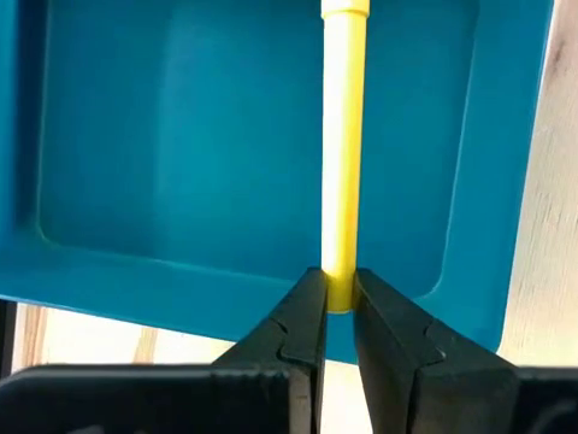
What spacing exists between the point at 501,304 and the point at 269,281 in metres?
0.117

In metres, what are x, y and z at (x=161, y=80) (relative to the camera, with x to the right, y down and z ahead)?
(-0.070, -0.076, 0.220)

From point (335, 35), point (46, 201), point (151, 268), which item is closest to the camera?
point (335, 35)

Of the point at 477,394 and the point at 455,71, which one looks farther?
the point at 455,71

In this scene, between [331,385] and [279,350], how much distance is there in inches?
6.64

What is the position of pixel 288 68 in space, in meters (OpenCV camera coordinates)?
(0.000, -0.078, 0.205)

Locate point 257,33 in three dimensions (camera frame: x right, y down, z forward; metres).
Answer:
(-0.017, -0.097, 0.207)

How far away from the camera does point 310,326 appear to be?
0.072 m

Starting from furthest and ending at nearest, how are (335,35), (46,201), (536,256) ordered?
(46,201) > (536,256) > (335,35)

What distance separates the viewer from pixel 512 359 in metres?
0.192

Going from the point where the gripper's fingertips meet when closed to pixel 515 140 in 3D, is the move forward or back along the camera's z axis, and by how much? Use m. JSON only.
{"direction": "forward", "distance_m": 0.031}

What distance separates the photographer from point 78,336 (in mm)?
248

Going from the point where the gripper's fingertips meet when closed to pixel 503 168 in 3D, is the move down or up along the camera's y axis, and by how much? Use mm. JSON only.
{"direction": "up", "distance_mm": 39}

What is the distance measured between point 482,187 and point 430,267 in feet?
0.165

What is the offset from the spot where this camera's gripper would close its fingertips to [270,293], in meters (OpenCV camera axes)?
(-0.025, 0.019, 0.093)

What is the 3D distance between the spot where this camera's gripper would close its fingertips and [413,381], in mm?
53

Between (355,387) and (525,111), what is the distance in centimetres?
15.9

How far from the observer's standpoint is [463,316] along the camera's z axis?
0.164 m

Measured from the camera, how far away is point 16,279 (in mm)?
188

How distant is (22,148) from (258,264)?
0.149m

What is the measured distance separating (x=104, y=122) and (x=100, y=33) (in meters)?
0.050

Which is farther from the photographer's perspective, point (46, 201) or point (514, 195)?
point (46, 201)

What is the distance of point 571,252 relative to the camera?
18.2 centimetres

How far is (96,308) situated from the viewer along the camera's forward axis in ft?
0.556

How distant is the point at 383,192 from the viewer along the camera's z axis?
0.653 feet

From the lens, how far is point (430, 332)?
0.067m

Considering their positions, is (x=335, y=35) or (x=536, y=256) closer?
(x=335, y=35)
